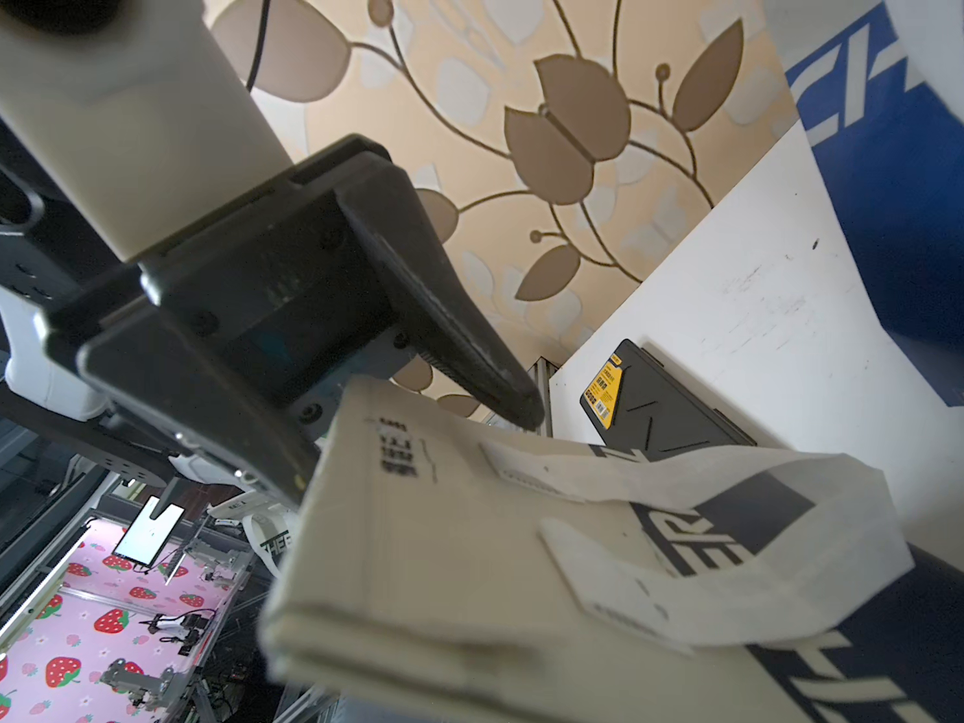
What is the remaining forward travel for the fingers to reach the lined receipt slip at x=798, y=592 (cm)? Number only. 1.8
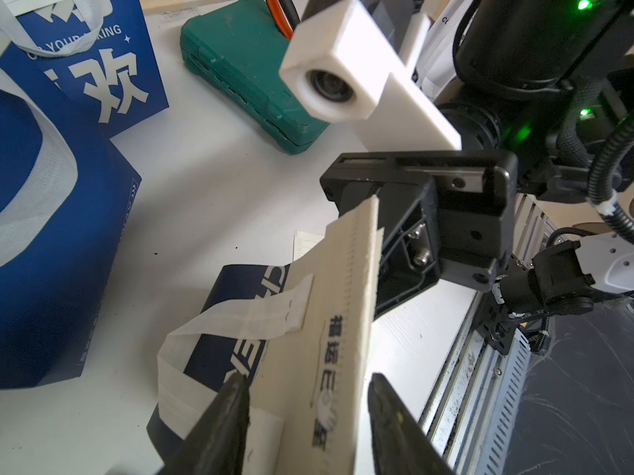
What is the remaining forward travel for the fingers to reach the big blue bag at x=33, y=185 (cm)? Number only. 11.9
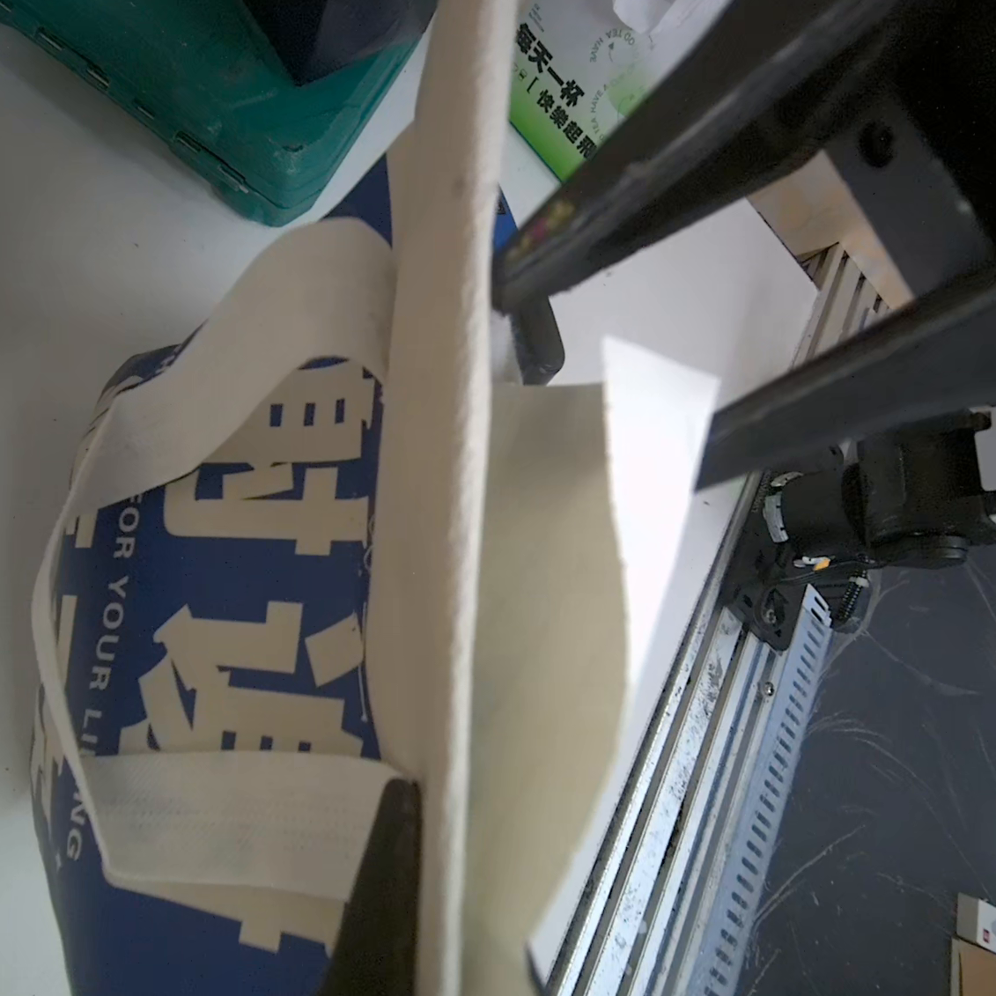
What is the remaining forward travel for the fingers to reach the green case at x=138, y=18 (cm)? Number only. 27.8
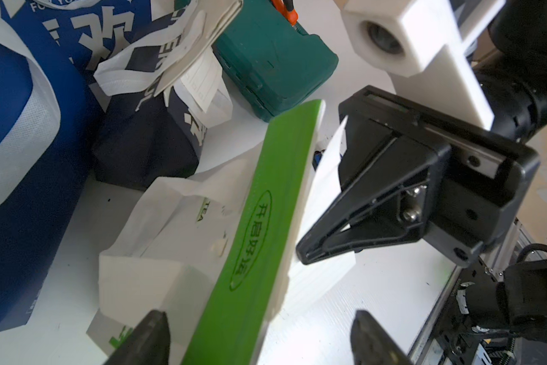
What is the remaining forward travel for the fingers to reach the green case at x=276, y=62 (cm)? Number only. 39.8
